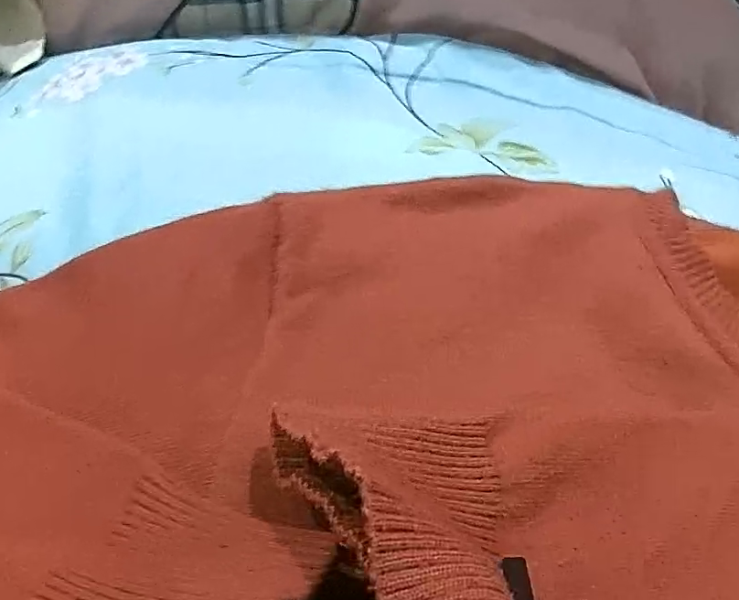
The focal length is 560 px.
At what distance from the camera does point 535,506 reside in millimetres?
139

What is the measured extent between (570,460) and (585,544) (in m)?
0.026

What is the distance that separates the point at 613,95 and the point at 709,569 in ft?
0.942

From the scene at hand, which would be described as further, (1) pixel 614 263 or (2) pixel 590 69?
(2) pixel 590 69

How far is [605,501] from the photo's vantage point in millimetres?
141

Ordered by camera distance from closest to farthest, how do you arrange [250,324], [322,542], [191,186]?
1. [322,542]
2. [250,324]
3. [191,186]

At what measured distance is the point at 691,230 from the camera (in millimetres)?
225

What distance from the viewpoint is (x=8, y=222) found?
0.718 feet

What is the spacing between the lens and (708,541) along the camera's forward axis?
0.437 feet

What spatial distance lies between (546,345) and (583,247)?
54mm

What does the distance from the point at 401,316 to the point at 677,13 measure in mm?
283

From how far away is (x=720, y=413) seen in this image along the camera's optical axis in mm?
171

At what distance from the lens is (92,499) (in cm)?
13.0

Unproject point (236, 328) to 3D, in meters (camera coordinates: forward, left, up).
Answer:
(0.174, 0.042, -0.008)

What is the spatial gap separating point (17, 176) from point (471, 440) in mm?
249

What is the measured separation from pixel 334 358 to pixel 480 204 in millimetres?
93

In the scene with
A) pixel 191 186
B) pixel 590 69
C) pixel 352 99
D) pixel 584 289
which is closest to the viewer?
pixel 584 289

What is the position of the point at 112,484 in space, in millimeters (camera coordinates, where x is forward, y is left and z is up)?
(134, 70, -44)

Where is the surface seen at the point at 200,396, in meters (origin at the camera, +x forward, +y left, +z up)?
(0.158, 0.050, -0.026)

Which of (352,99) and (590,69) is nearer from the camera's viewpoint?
(352,99)

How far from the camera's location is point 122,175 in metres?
0.237

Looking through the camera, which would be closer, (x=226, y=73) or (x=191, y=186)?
(x=191, y=186)

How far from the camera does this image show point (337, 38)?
12.91 inches
